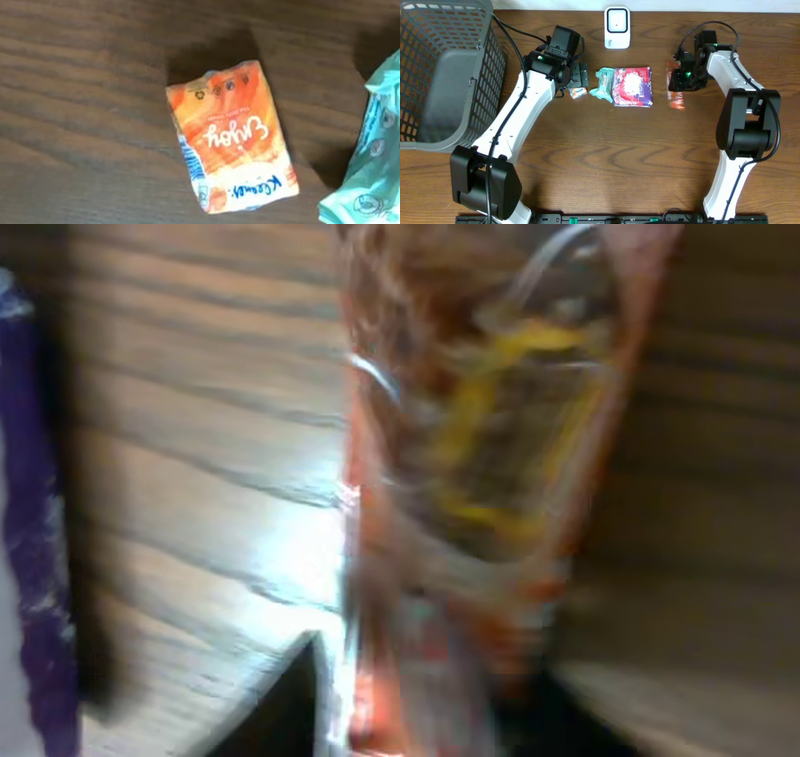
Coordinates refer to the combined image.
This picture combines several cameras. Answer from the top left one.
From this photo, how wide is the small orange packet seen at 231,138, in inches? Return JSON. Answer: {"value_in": 2.0}
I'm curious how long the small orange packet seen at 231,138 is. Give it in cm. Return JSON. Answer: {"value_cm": 7.2}
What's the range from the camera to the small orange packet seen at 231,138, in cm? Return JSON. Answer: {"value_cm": 20.9}
